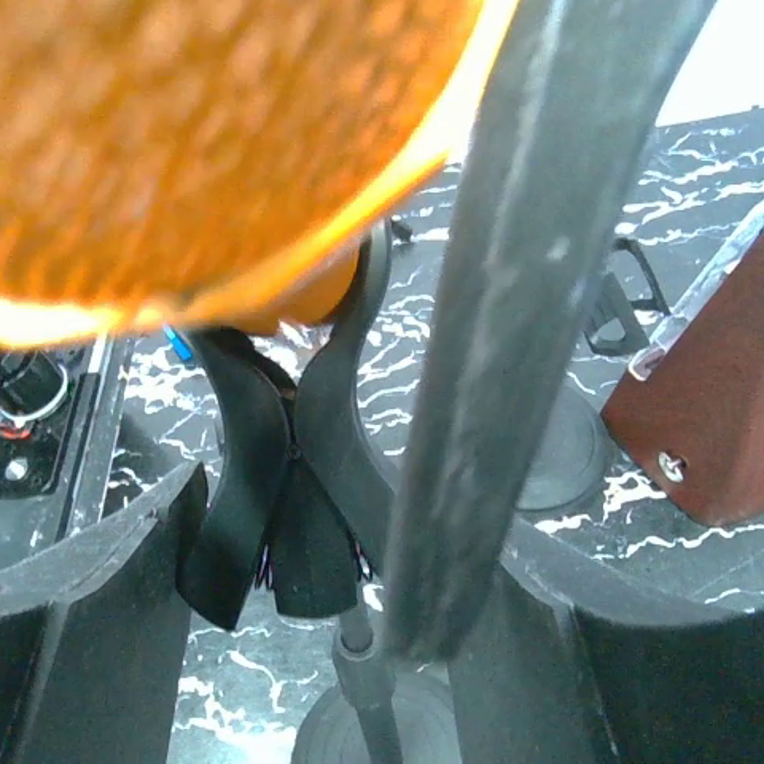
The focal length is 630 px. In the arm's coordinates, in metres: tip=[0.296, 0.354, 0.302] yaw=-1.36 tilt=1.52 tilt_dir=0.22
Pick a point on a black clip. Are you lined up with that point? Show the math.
Black clip: at (307, 463)
Where the gripper would land if it went straight down: (405, 707)
Gap right in the image ≈ 0.005 m (measured in the arm's xy plane; from this camera angle, the point appears left of the landing spot)
Gap up in the image ≈ -0.018 m (measured in the arm's xy plane; from this camera angle, the point appears above the landing spot)
Image right, in the arm's axes = (cos(yaw), sin(yaw)) = (cos(-1.36), sin(-1.36)) = (0.209, -0.978)
Image up, in the arm's axes = (-sin(yaw), cos(yaw)) = (0.978, 0.209)
Move = gap right · image right + gap up · image up = 0.005 · (0.209, -0.978) + (-0.018) · (0.978, 0.209) = (-0.017, -0.009) m
Goal = tip + move = (0.296, 0.354) + (-0.017, -0.009) = (0.279, 0.345) m
Length of the move = √((-0.017)² + (-0.009)²) = 0.019 m
Lined up (within 0.02 m)? 0.019 < 0.02, so yes
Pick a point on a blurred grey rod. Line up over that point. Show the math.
Blurred grey rod: at (513, 317)
Where the gripper would land if it went straight down: (405, 707)
Gap right in the image ≈ 0.032 m
Gap up in the image ≈ -0.047 m (measured in the arm's xy plane; from this camera angle, the point appears above the landing spot)
Image right, in the arm's axes = (cos(yaw), sin(yaw)) = (cos(-1.36), sin(-1.36)) = (0.209, -0.978)
Image up, in the arm's axes = (-sin(yaw), cos(yaw)) = (0.978, 0.209)
Move = gap right · image right + gap up · image up = 0.032 · (0.209, -0.978) + (-0.047) · (0.978, 0.209) = (-0.039, -0.041) m
Goal = tip + move = (0.296, 0.354) + (-0.039, -0.041) = (0.257, 0.313) m
Length of the move = √((-0.039)² + (-0.041)²) = 0.057 m
Lined up before the move (within 0.02 m)? 0.057 ≥ 0.02, so no
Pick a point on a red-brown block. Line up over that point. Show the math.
Red-brown block: at (752, 382)
Where the gripper would land if it went straight down: (405, 707)
Gap right in the image ≈ 0.198 m
Gap up in the image ≈ 0.120 m
Image right, in the arm's axes = (cos(yaw), sin(yaw)) = (cos(-1.36), sin(-1.36)) = (0.209, -0.978)
Image up, in the arm's axes = (-sin(yaw), cos(yaw)) = (0.978, 0.209)
Move = gap right · image right + gap up · image up = 0.198 · (0.209, -0.978) + 0.120 · (0.978, 0.209) = (0.159, -0.169) m
Goal = tip + move = (0.296, 0.354) + (0.159, -0.169) = (0.455, 0.185) m
Length of the move = √(0.159² + (-0.169)²) = 0.232 m
Lined up before the move (within 0.02 m)? 0.232 ≥ 0.02, so no
